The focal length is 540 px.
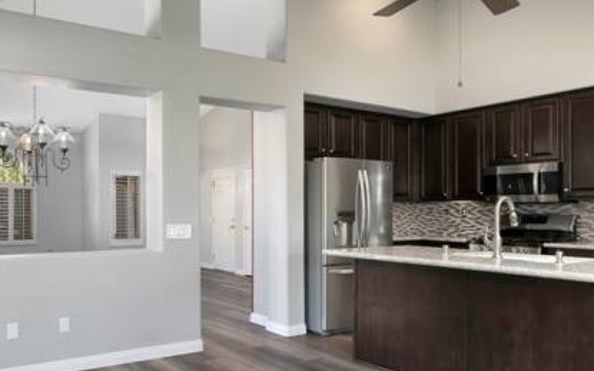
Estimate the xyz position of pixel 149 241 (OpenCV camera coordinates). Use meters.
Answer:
(-1.23, 0.47, 4.39)

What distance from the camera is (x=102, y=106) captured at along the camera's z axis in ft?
31.2

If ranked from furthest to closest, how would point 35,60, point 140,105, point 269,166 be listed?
point 140,105
point 269,166
point 35,60

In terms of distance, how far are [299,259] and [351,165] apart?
42.0 inches

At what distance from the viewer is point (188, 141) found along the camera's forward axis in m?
4.47

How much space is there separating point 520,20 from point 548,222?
7.04 ft

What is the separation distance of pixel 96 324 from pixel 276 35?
10.1ft

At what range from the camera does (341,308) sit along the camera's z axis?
17.4 feet

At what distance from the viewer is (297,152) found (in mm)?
5197

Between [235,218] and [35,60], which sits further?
[235,218]

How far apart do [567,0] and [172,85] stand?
398 cm

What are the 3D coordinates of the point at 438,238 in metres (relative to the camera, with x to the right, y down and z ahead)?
(1.69, 0.65, 6.63)

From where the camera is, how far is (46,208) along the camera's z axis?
35.5 ft

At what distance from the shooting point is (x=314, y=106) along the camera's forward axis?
5600 millimetres

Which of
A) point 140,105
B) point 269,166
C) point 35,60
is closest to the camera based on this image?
point 35,60

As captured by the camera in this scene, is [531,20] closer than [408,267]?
No

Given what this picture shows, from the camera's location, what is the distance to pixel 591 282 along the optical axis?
2861 millimetres

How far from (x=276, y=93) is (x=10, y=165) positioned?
7.68 m

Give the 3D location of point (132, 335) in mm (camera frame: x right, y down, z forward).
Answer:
(-1307, 1188, 4145)

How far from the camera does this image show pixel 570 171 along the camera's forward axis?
5.28 m

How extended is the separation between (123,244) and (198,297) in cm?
597

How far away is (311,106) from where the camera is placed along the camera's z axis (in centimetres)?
558

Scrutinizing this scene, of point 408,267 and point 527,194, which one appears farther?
point 527,194
